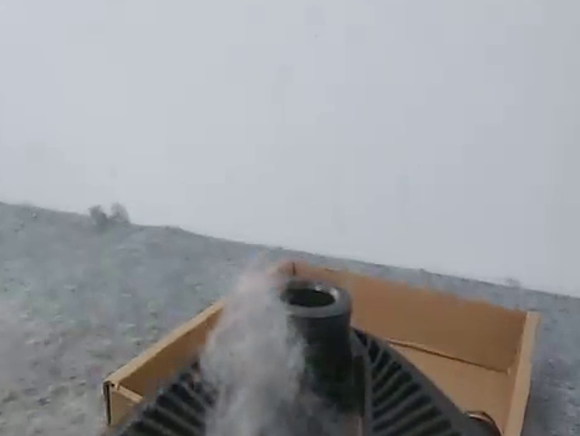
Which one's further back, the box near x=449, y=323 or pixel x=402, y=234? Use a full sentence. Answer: Of the box near x=449, y=323 and pixel x=402, y=234, the one farther from the camera is pixel x=402, y=234.
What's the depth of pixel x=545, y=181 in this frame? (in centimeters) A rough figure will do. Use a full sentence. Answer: Measured from the camera, pixel x=545, y=181 is 38 centimeters away.
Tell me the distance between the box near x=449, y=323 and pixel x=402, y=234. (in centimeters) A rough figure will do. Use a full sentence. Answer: Measured in 3D, the distance from the box near x=449, y=323 to pixel x=402, y=234 is 13 centimeters.
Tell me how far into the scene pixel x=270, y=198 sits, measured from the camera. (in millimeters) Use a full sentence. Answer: The z-distance from the camera to pixel x=270, y=198 is 468 millimeters.
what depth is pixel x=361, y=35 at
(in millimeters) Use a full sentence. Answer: In this image, the depth of pixel x=361, y=35 is roughly 399 millimeters.
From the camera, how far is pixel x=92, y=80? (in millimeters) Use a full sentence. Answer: The depth of pixel x=92, y=80 is 502 millimeters.
